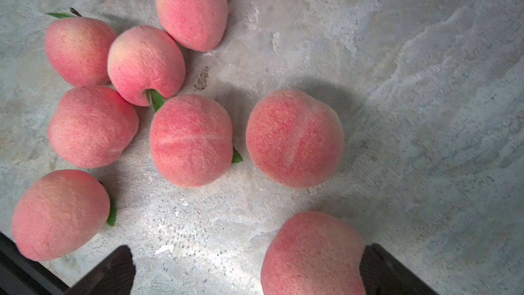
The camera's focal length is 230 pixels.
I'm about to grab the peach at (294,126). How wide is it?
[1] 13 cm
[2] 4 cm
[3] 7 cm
[3]
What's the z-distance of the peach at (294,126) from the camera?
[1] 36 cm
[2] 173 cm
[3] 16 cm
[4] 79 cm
[3]
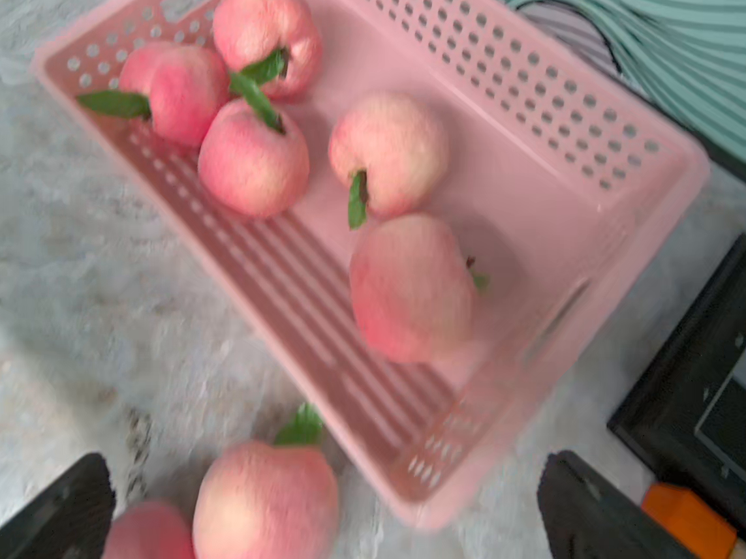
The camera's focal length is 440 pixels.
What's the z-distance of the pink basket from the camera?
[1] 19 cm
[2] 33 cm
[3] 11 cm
[2]
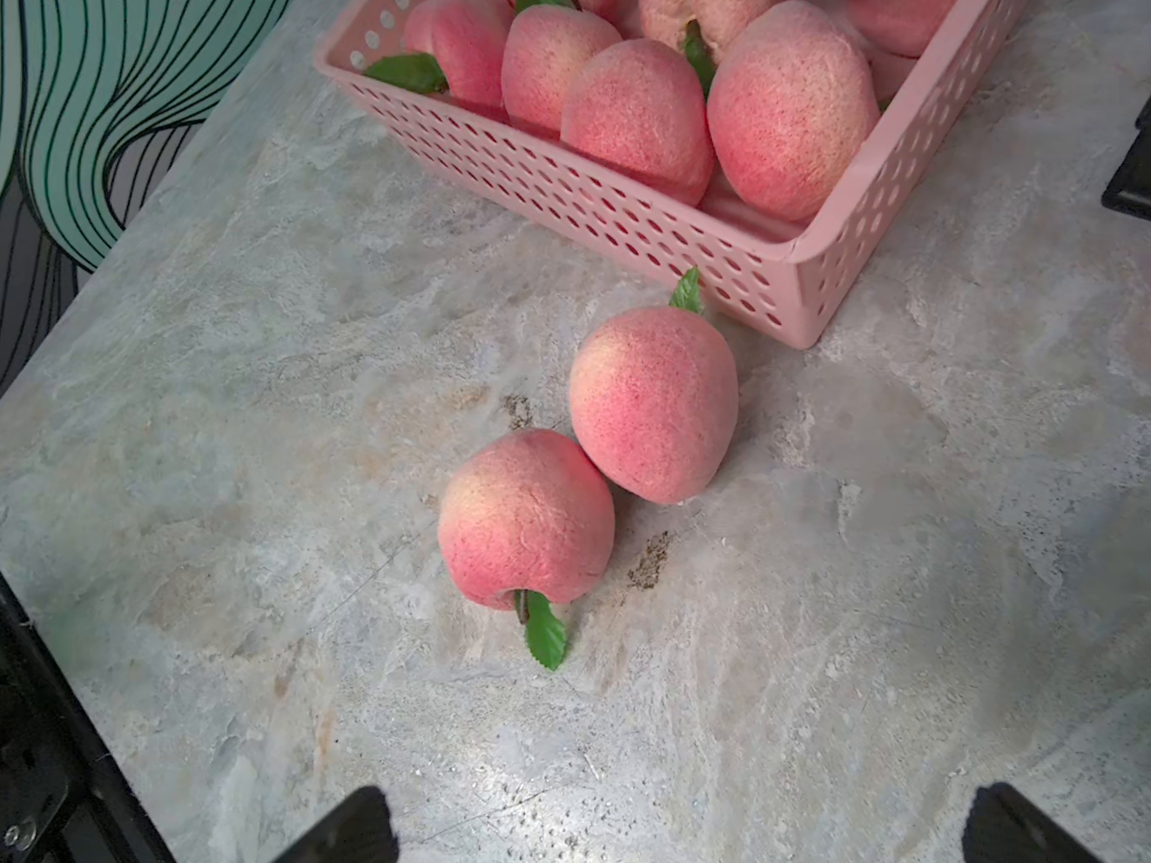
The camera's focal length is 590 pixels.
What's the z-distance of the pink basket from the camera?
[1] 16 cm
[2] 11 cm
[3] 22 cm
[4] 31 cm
[3]
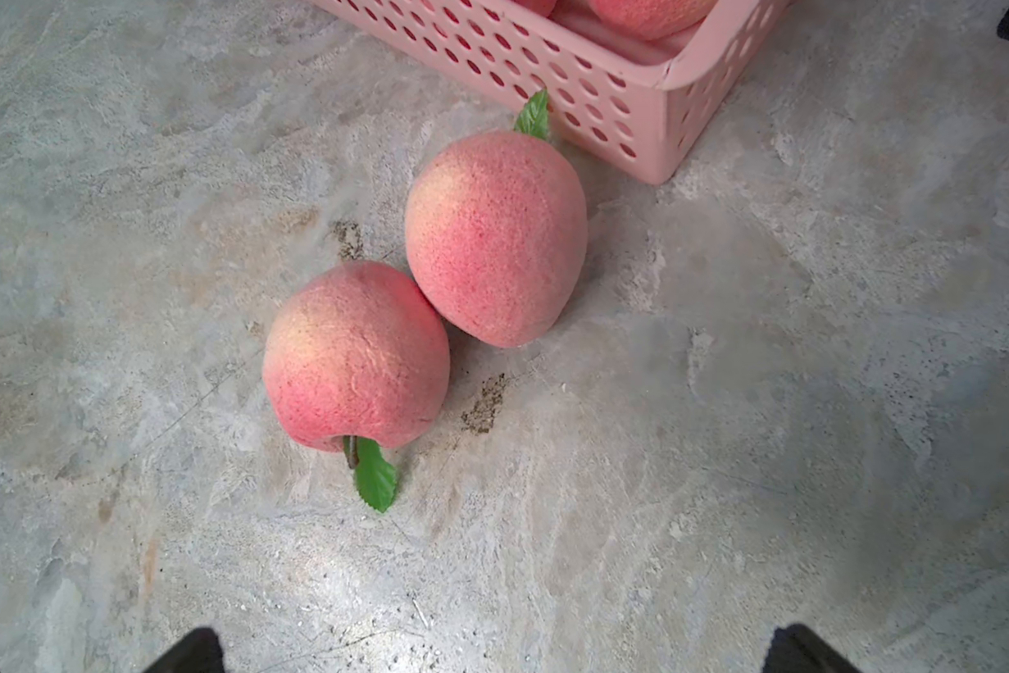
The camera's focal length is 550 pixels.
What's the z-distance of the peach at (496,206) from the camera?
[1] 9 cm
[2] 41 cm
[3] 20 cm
[3]
